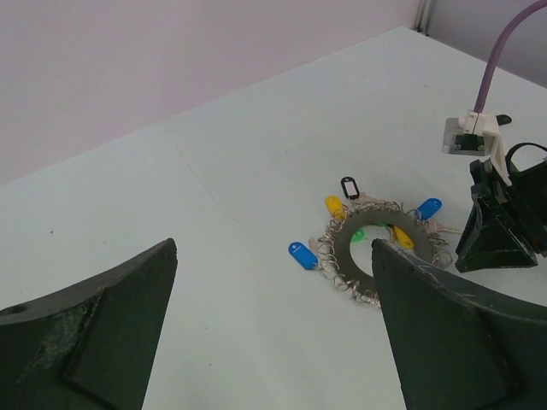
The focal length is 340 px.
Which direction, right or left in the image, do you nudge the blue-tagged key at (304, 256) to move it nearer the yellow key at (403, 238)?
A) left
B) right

B)

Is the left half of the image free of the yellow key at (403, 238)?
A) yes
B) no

A)

